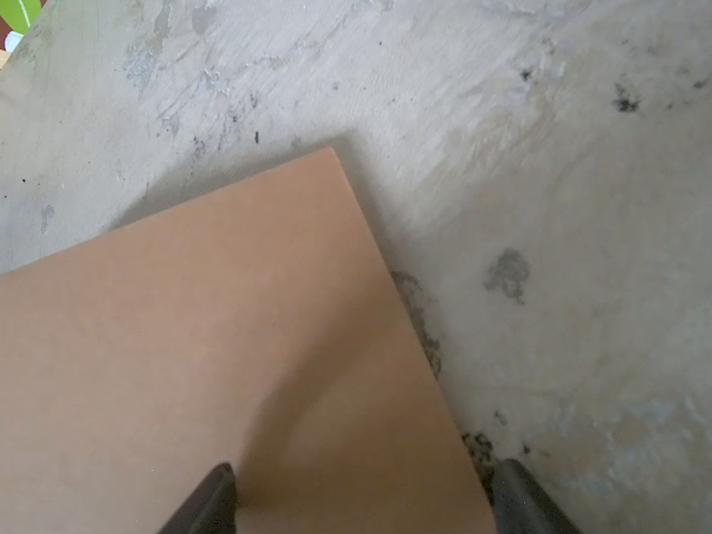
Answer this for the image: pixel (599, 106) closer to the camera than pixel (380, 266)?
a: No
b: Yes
b
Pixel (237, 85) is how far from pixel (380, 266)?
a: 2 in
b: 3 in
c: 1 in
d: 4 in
d
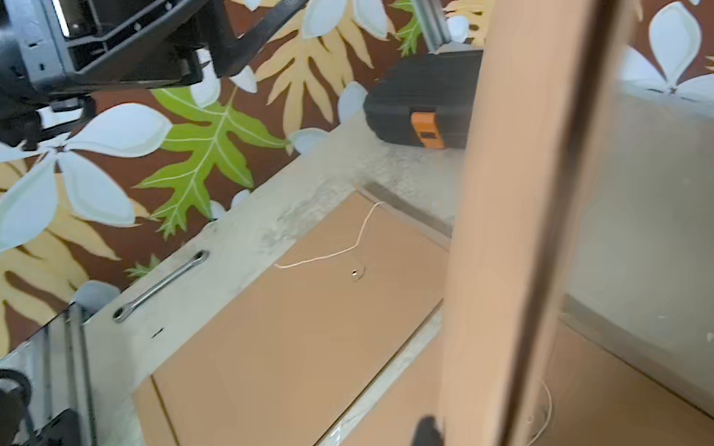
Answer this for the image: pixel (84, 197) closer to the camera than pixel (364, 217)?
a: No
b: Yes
a
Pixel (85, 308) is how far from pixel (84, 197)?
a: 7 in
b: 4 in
a
